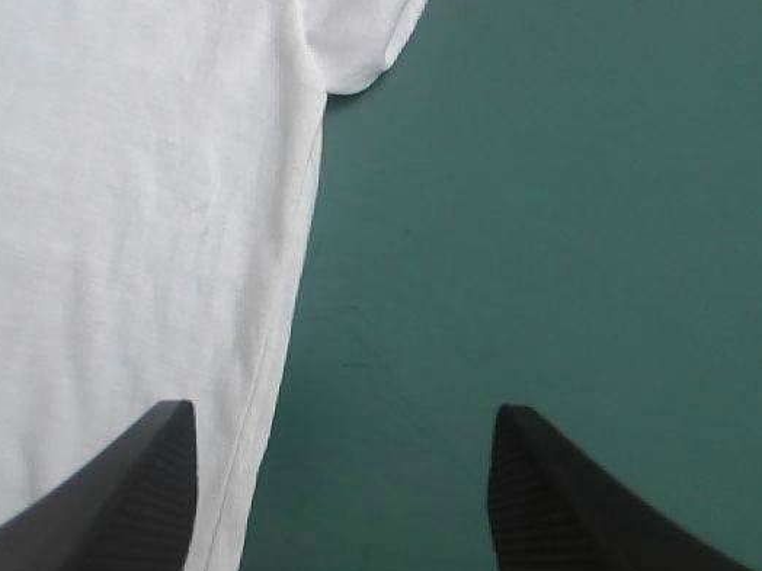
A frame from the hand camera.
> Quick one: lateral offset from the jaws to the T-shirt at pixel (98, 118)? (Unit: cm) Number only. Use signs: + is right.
-8.8
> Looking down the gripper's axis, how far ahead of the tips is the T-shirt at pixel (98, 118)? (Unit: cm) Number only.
15.8
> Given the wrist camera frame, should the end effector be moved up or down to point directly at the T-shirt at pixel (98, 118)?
up
